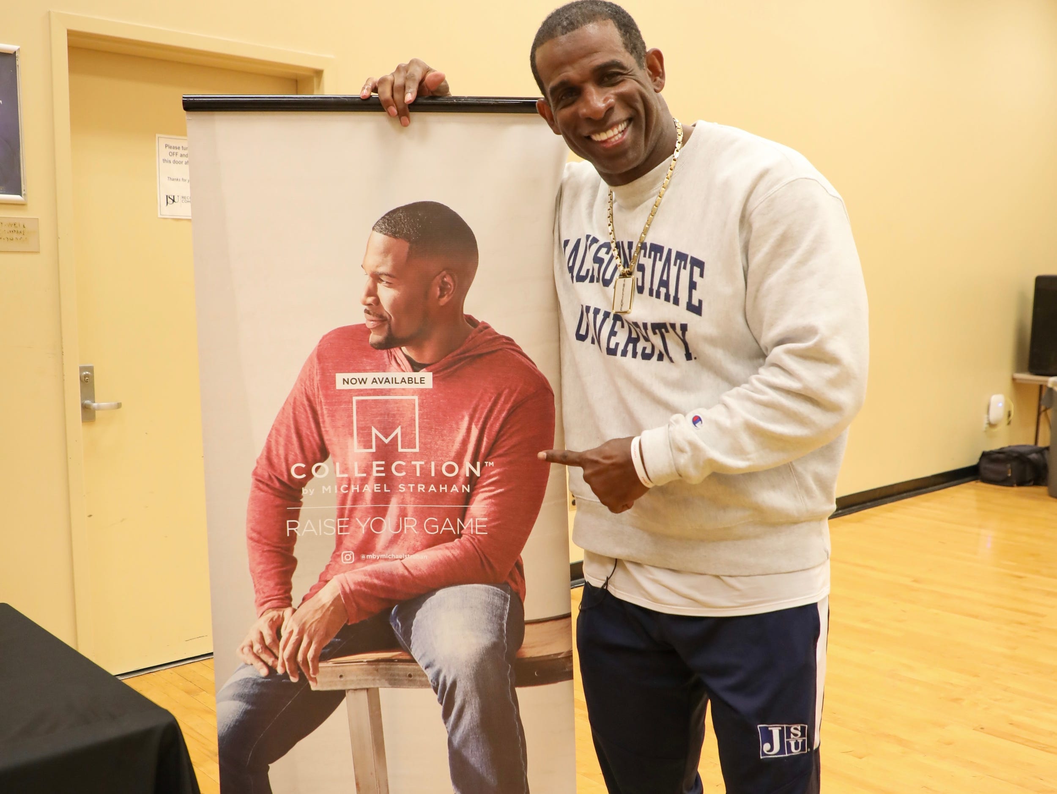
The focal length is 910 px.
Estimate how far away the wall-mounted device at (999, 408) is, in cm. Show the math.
Edge pixels: (997, 393), (997, 427)
Actual span ~ 23.8 cm
Apparent span = 427 - 393 = 34 px
Depth = focal length * actual span / apparent span = 910 * 23.8 / 34 = 637.0 cm
